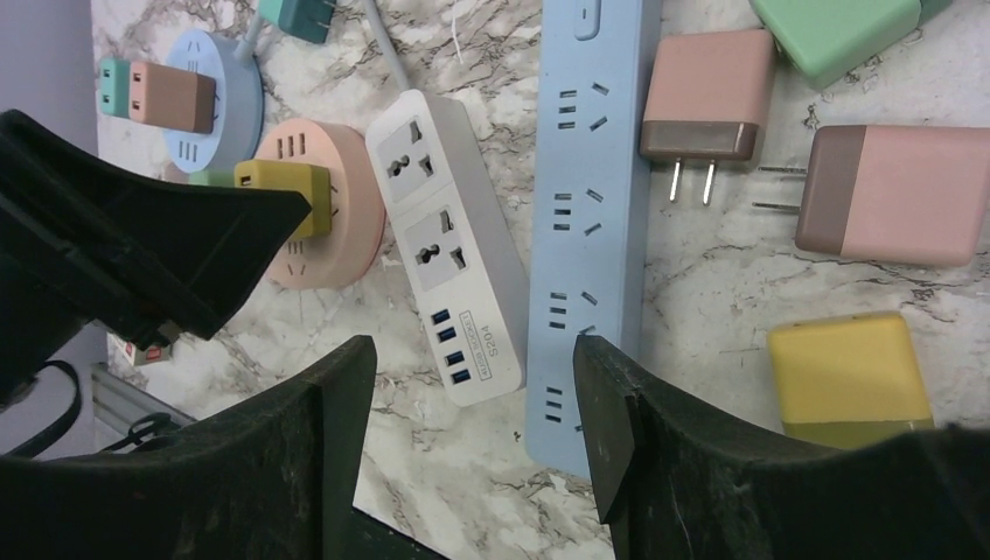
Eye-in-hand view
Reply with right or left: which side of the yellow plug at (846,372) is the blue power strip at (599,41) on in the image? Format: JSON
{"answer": "left"}
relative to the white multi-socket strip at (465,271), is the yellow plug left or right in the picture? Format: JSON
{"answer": "right"}
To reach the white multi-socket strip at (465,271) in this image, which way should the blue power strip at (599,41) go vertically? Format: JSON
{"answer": "down"}
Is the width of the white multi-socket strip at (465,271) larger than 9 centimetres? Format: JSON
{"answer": false}
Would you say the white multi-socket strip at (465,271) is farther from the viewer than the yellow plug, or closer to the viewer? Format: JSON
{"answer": "farther"}
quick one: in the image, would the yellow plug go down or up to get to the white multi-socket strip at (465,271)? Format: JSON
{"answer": "up"}
